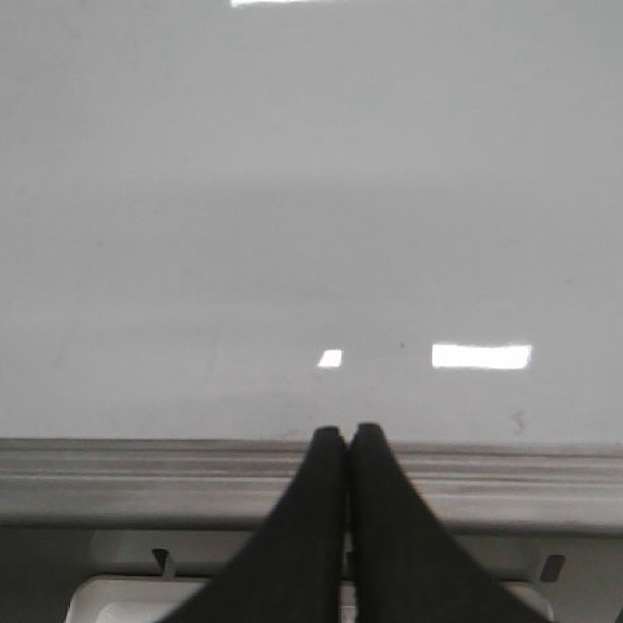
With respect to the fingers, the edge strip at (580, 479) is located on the right.
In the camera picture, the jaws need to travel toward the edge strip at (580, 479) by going down.
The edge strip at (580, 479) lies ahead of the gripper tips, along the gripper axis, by 2.4 cm.
